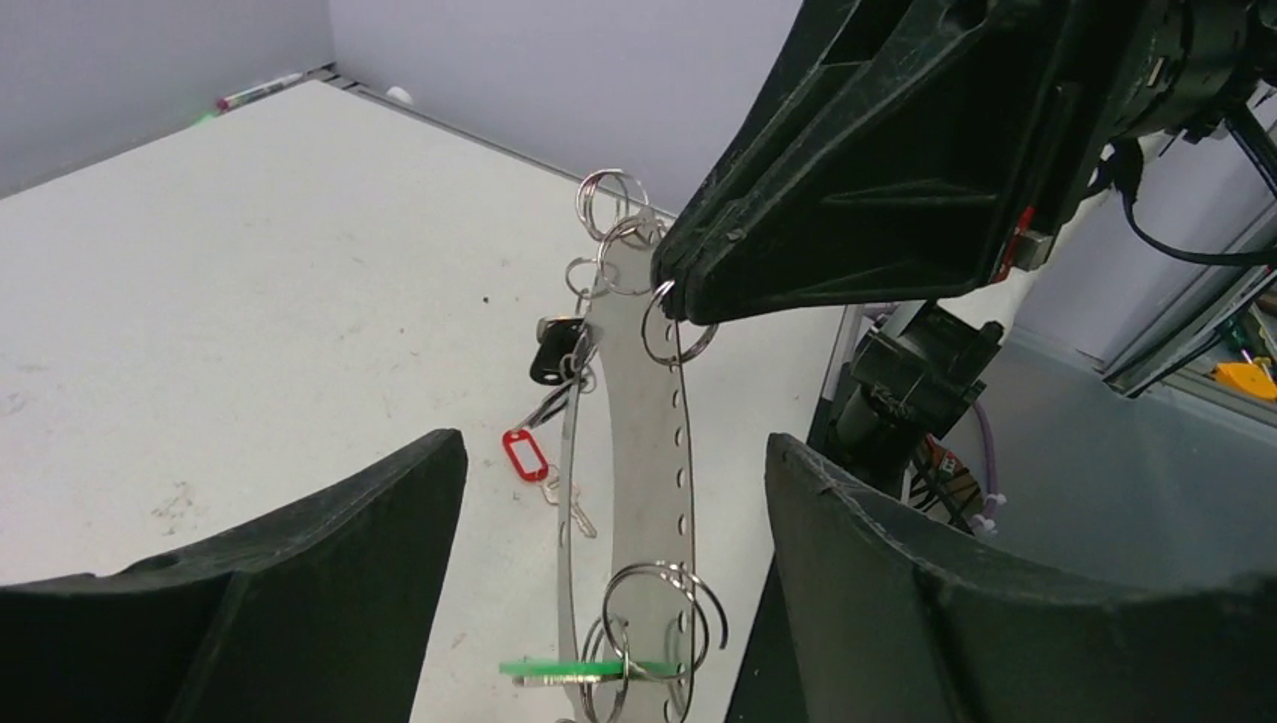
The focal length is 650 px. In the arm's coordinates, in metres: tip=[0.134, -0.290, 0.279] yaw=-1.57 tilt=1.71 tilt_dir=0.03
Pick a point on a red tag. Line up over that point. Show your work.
Red tag: pixel (524, 455)
Going straight down, the gripper lands: below the image
Offset right in the image ≈ -0.023 m
Offset up in the image ≈ 0.204 m
Image right, in the arm's axes = (cos(yaw), sin(yaw)) = (cos(-1.57), sin(-1.57)) = (0.001, -1.000)
Image up, in the arm's axes = (-sin(yaw), cos(yaw)) = (1.000, 0.001)
Move = offset right · image right + offset up · image up = -0.023 · (0.001, -1.000) + 0.204 · (1.000, 0.001) = (0.204, 0.023) m
Goal = tip + move = (0.134, -0.290) + (0.204, 0.023) = (0.338, -0.267) m
Length of the move = √(0.204² + 0.023²) = 0.205 m
Lined up before the move (within 0.02 m)? 0.205 ≥ 0.02, so no
